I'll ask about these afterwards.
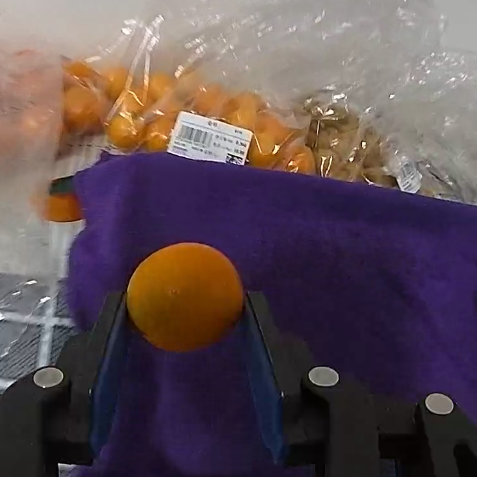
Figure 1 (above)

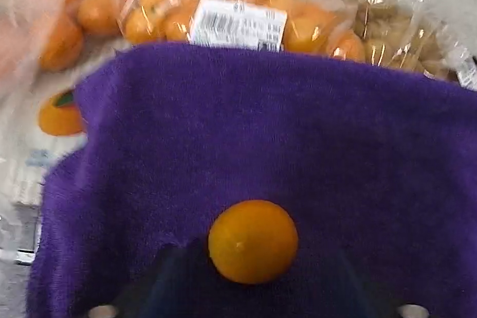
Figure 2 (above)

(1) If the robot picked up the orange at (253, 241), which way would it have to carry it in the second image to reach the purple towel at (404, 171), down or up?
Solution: up
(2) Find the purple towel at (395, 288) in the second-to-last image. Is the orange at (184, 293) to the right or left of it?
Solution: left
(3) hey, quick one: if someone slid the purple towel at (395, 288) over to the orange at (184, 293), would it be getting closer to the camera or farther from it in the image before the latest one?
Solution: closer
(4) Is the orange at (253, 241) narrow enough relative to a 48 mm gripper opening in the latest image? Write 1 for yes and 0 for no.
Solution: 1
